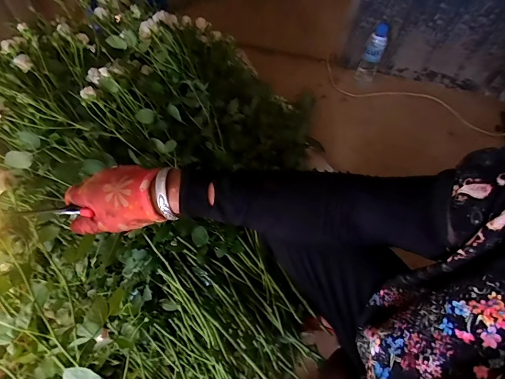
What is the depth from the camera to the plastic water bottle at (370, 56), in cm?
114.2
